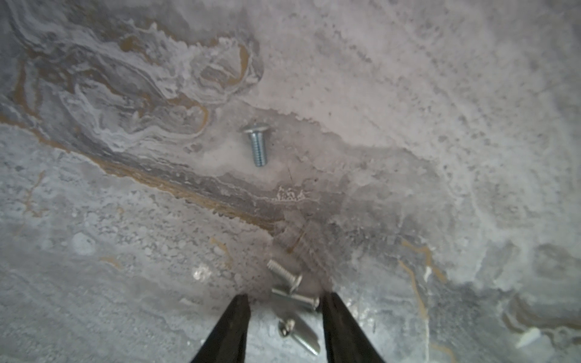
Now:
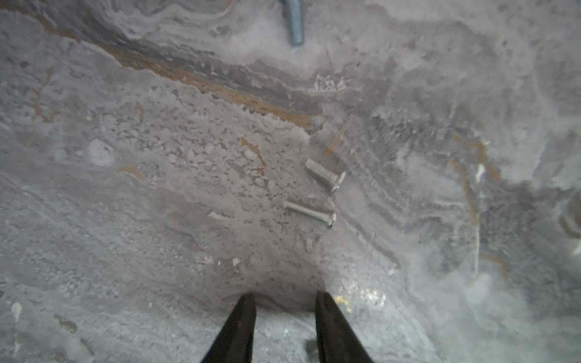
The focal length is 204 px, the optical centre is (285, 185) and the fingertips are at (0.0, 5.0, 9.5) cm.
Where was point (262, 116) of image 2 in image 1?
[230, 219]
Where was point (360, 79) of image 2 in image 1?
[317, 192]
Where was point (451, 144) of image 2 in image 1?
[400, 248]
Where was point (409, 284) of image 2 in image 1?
out of view
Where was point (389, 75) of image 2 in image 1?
[343, 189]
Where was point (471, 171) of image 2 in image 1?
[419, 272]
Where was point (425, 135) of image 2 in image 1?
[377, 240]
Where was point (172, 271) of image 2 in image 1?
[144, 349]
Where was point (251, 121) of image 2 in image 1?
[219, 223]
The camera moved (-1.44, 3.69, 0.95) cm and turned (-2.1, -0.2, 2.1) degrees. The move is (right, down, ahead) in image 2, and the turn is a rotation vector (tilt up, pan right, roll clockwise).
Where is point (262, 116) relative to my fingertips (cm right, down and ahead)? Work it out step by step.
In image 1: (230, 219)
Lens distortion: small
Without the rotation = (230, 219) rotated by (2.1, 0.2, -2.1) degrees = (232, 213)
Shift in y = 213 - 116 = 97 px
Pixels from centre = 213 - 185 = 28 px
Depth = (focal length · move down - pixels from centre · move ahead) / shift = (204 · 3.69 - 28 · 0.95) / 97 = (752.76 - 26.6) / 97 = 726.16 / 97 = 7.5 cm
Right of the camera = (x - centre x) · depth / focal length = (262 - 285) · 7.5 / 204 = -0.8 cm
Down from the camera = (y - centre y) · depth / focal length = (116 - 185) · 7.5 / 204 = -2.5 cm
From the fingertips = (right, down, depth) - fingertips = (-0.8, -2.5, 7.5) - (0.0, 5.0, 9.5) = (-0.8, -7.5, -2.0) cm
If I closed now, would that point be between the fingertips? no
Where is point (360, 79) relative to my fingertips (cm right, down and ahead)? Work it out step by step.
In image 1: (317, 192)
Lens distortion: small
Without the rotation = (317, 192) rotated by (2.1, 0.2, -2.1) degrees = (318, 183)
Shift in y = 183 - 79 = 104 px
Pixels from centre = 183 - 185 = -2 px
Depth = (focal length · move down - pixels from centre · move ahead) / shift = (204 · 3.69 - (-2) · 0.95) / 104 = (752.76 - (-1.9)) / 104 = 754.66 / 104 = 7.3 cm
Right of the camera ≈ 2.7 cm
Down from the camera ≈ -3.6 cm
From the fingertips = (right, down, depth) - fingertips = (2.7, -3.6, 7.3) - (0.0, 5.0, 9.5) = (2.7, -8.6, -2.2) cm
If I closed now, would that point be between the fingertips? no
